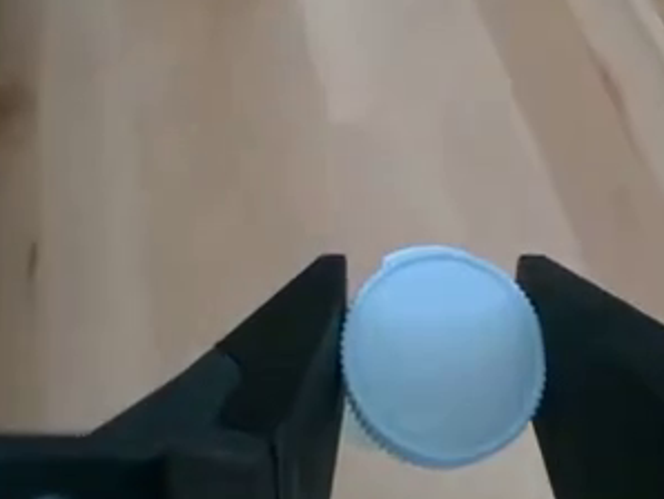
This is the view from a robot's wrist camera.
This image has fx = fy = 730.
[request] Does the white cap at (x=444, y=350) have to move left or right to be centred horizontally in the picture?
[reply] left
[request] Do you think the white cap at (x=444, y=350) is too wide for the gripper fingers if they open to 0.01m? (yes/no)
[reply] Yes
